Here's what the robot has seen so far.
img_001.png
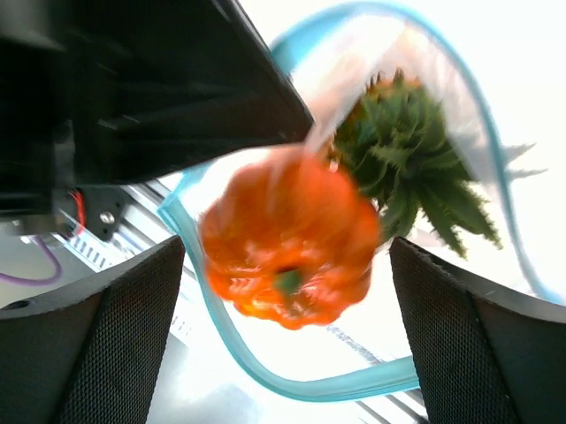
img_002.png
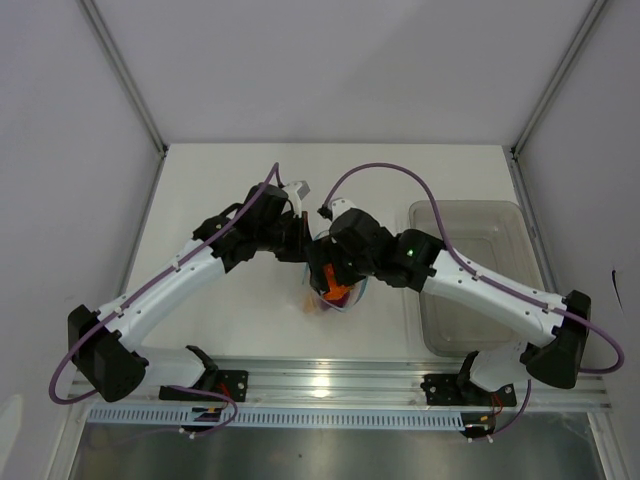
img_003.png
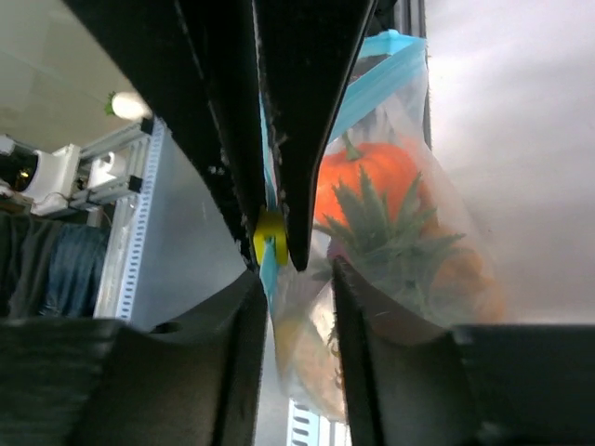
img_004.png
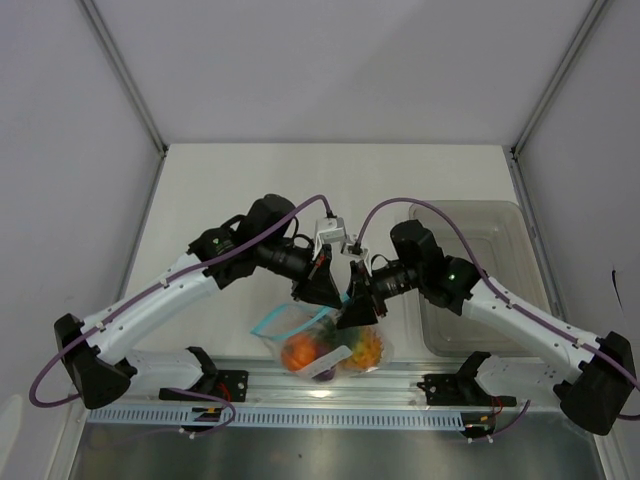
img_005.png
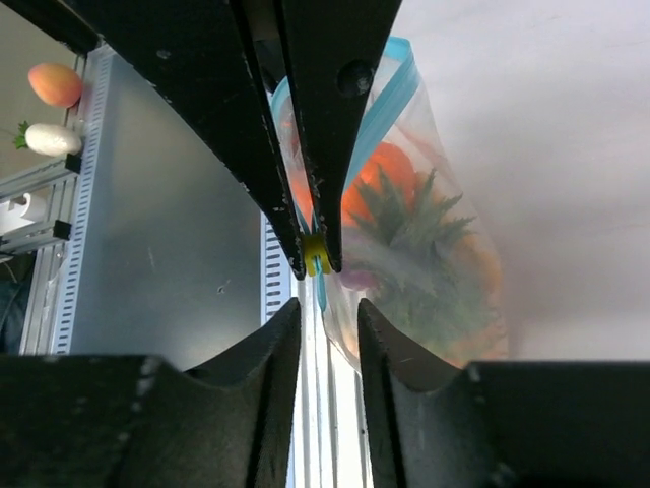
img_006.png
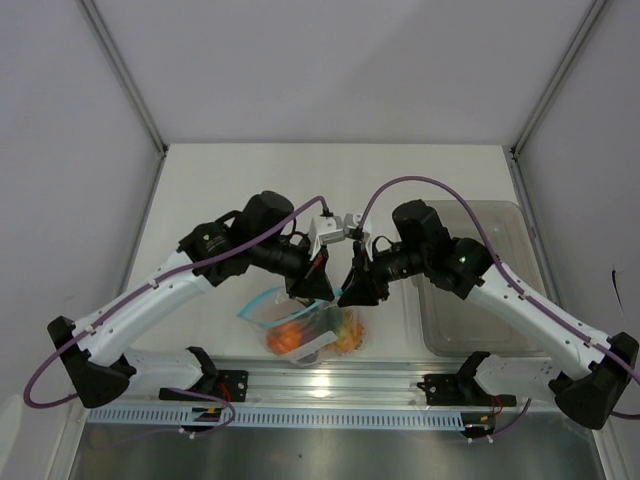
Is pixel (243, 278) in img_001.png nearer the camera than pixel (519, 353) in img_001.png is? no
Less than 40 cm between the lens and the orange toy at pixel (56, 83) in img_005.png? no
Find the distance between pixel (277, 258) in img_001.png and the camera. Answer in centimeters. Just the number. 14.8
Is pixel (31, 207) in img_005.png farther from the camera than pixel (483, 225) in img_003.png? yes
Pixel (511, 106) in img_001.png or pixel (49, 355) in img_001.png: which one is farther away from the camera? pixel (511, 106) in img_001.png
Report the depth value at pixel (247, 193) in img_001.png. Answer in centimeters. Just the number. 14.6
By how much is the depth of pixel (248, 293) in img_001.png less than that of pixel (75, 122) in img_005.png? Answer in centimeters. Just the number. 53.6
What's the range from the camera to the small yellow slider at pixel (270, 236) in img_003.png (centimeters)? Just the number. 10.2
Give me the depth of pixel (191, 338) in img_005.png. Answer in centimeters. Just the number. 48.8
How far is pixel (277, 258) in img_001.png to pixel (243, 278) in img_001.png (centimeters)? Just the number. 2.0
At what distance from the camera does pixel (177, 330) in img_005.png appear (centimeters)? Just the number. 50.0
